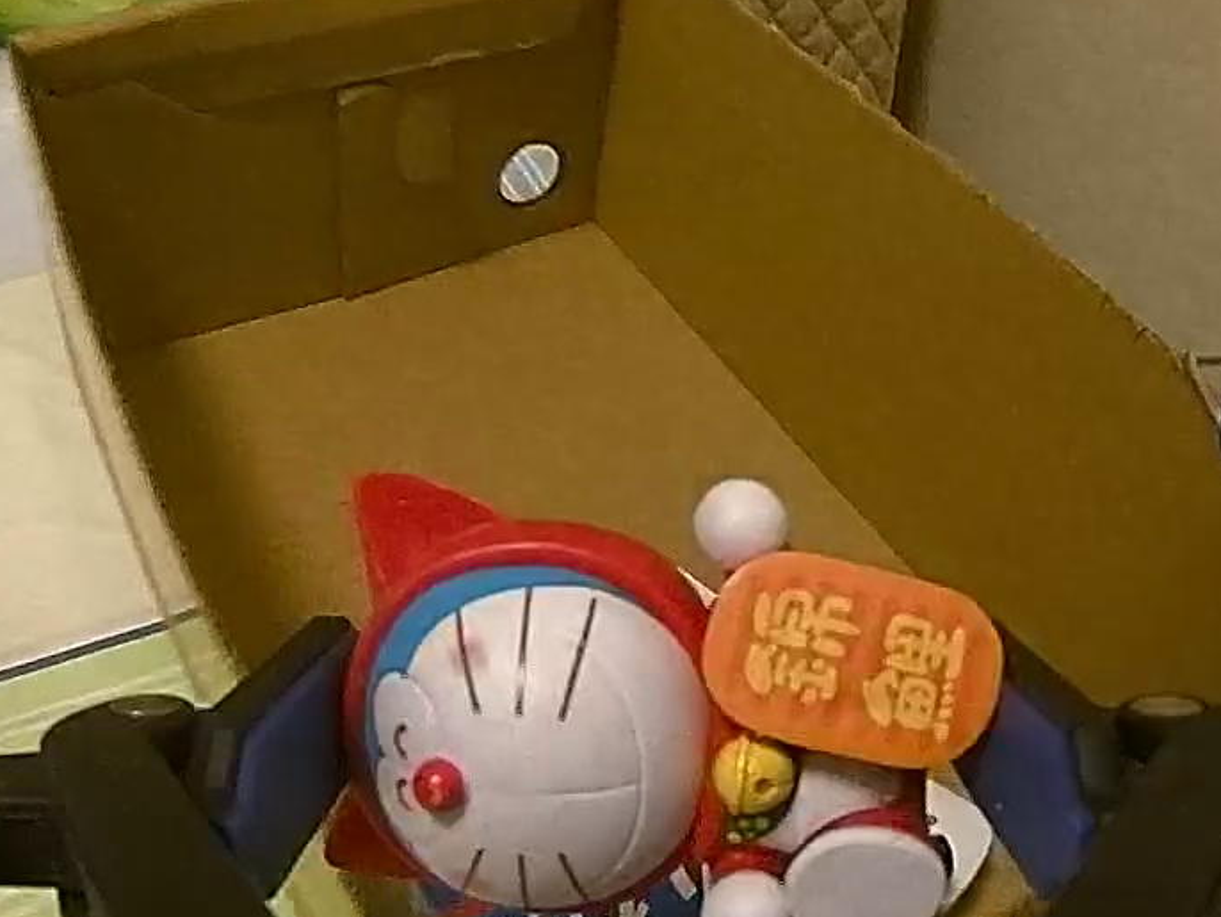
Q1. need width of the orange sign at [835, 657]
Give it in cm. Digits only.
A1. 1.9

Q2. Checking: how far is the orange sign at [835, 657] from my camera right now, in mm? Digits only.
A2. 127

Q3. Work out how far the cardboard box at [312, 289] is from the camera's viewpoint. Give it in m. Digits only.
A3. 0.465

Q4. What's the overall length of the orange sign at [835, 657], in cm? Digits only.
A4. 2.9

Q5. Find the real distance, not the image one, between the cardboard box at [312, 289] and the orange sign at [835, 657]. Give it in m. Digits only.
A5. 0.369

